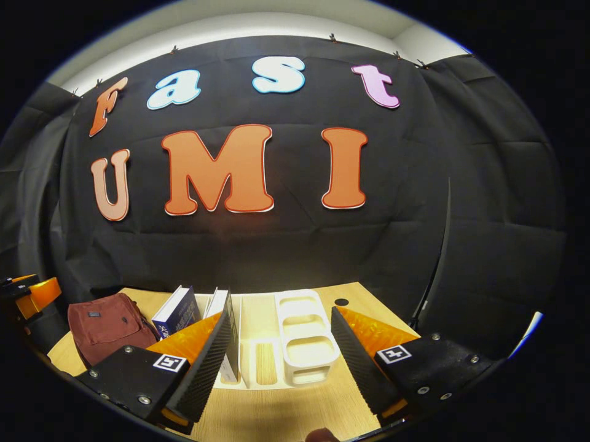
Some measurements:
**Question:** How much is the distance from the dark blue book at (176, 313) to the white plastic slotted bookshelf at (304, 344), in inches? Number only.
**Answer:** 9.7

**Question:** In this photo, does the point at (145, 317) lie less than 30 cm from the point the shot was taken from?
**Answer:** no

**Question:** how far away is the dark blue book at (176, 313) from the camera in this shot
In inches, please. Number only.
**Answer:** 10.7

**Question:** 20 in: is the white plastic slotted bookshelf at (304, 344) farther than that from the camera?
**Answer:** no

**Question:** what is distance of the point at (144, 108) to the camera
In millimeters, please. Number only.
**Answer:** 424

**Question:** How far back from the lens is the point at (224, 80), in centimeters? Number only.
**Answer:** 45.2

